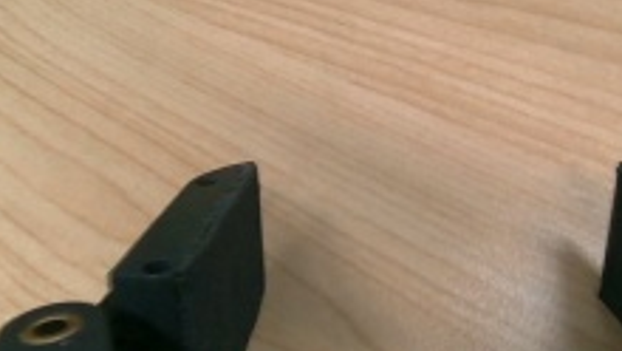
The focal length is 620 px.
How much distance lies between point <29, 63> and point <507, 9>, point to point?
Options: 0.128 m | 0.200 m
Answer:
0.128 m
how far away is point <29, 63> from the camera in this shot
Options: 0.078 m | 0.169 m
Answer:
0.169 m
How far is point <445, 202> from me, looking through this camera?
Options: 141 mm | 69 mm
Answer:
141 mm
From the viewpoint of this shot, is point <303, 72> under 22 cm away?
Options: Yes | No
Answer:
Yes
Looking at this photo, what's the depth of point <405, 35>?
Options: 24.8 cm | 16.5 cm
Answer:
16.5 cm
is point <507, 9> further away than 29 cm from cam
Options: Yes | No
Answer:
No
